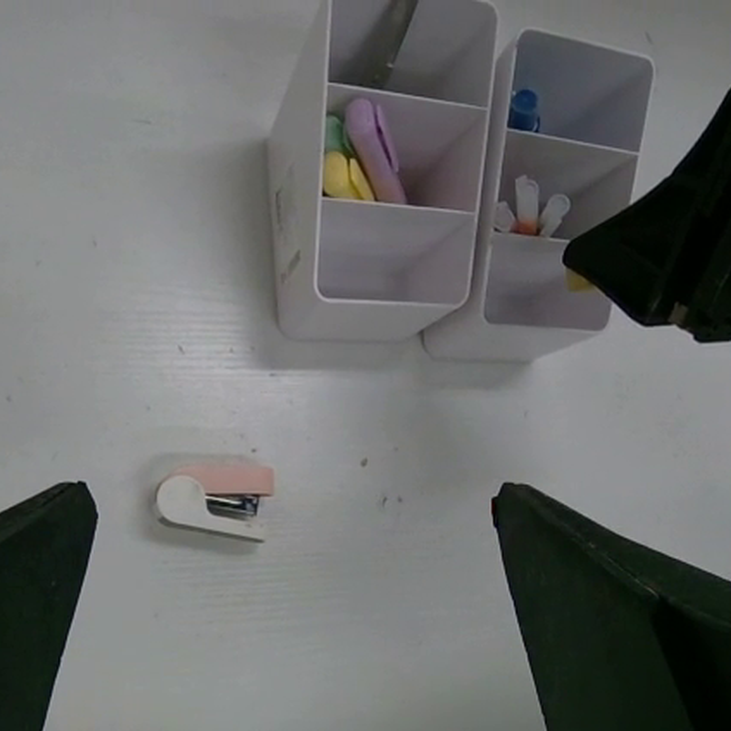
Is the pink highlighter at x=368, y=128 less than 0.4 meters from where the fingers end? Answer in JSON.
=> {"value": true}
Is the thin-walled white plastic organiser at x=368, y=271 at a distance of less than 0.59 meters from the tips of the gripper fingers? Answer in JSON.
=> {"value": true}
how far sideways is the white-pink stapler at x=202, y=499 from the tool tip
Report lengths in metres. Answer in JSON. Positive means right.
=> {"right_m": -0.056}
